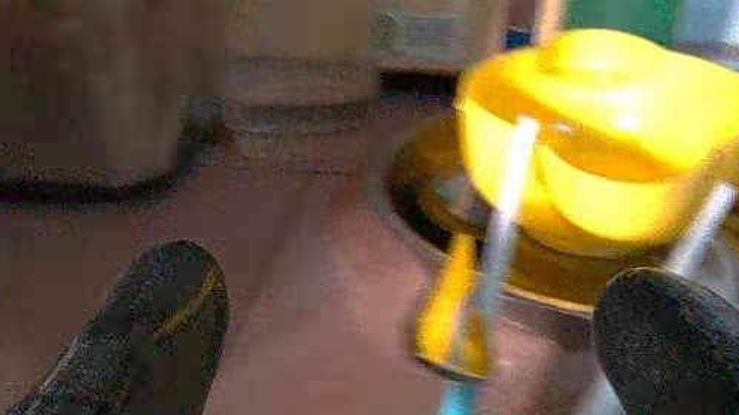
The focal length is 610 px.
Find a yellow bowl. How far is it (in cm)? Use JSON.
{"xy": [647, 124], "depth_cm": 26.3}
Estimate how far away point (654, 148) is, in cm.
25.9
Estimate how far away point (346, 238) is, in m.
0.254
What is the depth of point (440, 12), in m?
0.328
